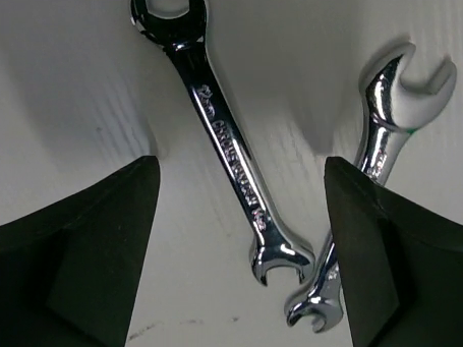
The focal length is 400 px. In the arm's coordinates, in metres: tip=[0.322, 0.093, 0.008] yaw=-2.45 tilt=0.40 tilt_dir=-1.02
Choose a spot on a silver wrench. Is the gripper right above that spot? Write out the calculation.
Silver wrench: at (397, 110)
Where the gripper would land: (240, 156)
Error right in the picture ≈ 0.059 m
Error up in the picture ≈ 0.019 m
Picture right, in the arm's axes = (cos(yaw), sin(yaw)) = (cos(-2.45), sin(-2.45)) = (-0.770, -0.638)
Picture up, in the arm's axes = (-sin(yaw), cos(yaw)) = (0.638, -0.770)
Move = error right · picture right + error up · picture up = 0.059 · (-0.770, -0.638) + 0.019 · (0.638, -0.770) = (-0.033, -0.052) m
Goal = tip + move = (0.322, 0.093) + (-0.033, -0.052) = (0.289, 0.041) m
Distance to move = √((-0.033)² + (-0.052)²) = 0.062 m
Lined up (within 0.02 m)? 0.062 ≥ 0.02, so no
